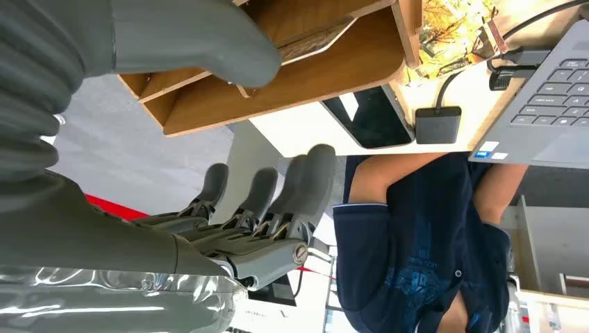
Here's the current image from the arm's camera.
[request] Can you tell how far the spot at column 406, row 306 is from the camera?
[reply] 496 mm
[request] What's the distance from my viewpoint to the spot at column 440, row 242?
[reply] 532 mm
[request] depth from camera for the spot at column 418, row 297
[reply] 501 mm
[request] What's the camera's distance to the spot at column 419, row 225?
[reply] 543 mm
